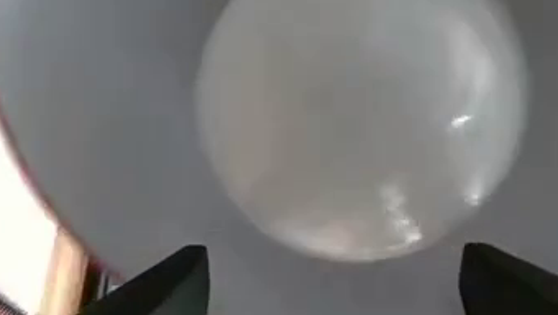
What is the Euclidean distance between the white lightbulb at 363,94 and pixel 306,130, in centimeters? 1.3 cm
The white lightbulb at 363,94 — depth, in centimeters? 10.2 cm
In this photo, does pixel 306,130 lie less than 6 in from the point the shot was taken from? yes
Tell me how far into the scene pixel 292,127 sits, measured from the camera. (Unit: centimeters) 10.2 cm
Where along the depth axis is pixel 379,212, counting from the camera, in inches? 4.0 in
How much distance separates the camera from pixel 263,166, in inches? 4.1 in
